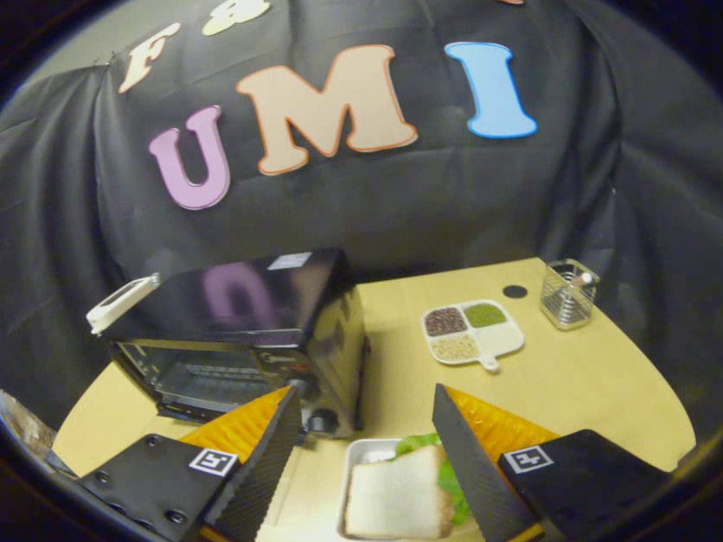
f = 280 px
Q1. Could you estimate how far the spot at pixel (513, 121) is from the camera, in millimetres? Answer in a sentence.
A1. The spot at pixel (513, 121) has a depth from the camera of 484 millimetres.

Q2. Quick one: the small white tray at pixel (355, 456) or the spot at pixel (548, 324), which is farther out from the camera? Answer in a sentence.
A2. As for the spot at pixel (548, 324) and the small white tray at pixel (355, 456), the farther away is the spot at pixel (548, 324).

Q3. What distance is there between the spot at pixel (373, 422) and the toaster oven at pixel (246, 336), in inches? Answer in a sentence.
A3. As the crow flies, the spot at pixel (373, 422) to the toaster oven at pixel (246, 336) is 8.0 inches.

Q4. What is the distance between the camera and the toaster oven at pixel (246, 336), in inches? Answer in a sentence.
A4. The distance between the lens and the toaster oven at pixel (246, 336) is 8.7 inches.

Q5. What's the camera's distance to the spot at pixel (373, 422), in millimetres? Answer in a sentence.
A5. The distance from the camera to the spot at pixel (373, 422) is 302 millimetres.

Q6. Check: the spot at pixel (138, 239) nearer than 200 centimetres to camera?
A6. yes

